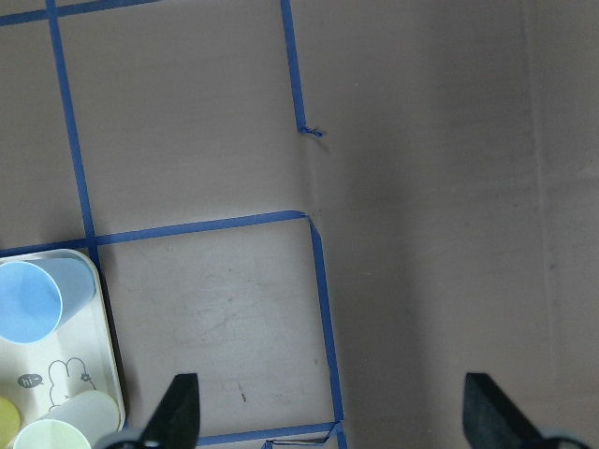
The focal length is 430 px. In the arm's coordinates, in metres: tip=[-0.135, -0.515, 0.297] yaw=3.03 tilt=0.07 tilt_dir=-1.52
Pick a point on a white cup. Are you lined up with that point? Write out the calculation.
White cup: pixel (76, 425)
Where the gripper would land: (319, 267)
Error right in the picture ≈ -0.230 m
Error up in the picture ≈ -0.135 m
Picture right, in the arm's axes = (cos(yaw), sin(yaw)) = (cos(3.03), sin(3.03)) = (-0.994, 0.111)
Picture up, in the arm's axes = (-sin(yaw), cos(yaw)) = (-0.111, -0.994)
Move = error right × picture right + error up × picture up = -0.230 × (-0.994, 0.111) + (-0.135) × (-0.111, -0.994) = (0.244, 0.109) m
Target = tip + move = (-0.135, -0.515) + (0.244, 0.109) = (0.109, -0.406) m
Length of the move = √(0.244² + 0.109²) = 0.267 m
Lined up (within 0.02 m)? 0.267 ≥ 0.02, so no
